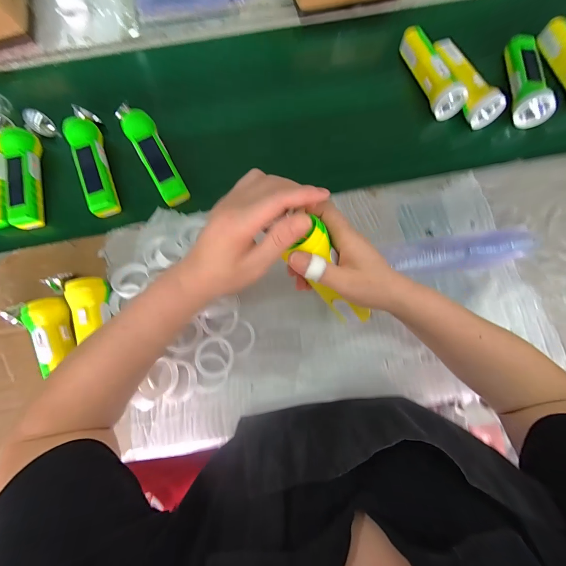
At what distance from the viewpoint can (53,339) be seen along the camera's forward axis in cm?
35.9

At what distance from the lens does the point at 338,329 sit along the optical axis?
0.400 m

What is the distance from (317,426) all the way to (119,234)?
0.399 metres

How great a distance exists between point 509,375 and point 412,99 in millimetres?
470

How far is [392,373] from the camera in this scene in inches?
15.03

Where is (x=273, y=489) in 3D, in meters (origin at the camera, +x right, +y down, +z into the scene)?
(-0.007, 0.153, 0.201)

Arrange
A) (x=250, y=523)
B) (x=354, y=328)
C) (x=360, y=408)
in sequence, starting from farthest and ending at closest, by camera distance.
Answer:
(x=354, y=328), (x=360, y=408), (x=250, y=523)

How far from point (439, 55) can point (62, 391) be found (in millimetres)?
674

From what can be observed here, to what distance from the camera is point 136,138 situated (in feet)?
1.411

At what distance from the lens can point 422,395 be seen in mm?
376

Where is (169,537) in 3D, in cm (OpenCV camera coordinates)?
(-7.3, 16.2, 17.3)

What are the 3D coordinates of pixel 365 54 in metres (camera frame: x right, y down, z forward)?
(0.153, -0.426, 0.505)

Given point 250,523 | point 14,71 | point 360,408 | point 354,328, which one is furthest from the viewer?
point 14,71

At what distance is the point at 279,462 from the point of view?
0.222 m

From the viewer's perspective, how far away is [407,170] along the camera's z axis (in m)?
0.512

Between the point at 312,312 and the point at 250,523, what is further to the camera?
the point at 312,312

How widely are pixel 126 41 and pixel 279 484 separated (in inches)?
28.46

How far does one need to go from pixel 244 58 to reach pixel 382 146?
0.316 m

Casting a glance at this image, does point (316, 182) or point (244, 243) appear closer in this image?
point (244, 243)

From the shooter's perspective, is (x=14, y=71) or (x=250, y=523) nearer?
(x=250, y=523)

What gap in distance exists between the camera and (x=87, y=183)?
0.433 m

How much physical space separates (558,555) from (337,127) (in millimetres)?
619

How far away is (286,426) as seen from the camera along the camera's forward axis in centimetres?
26.5
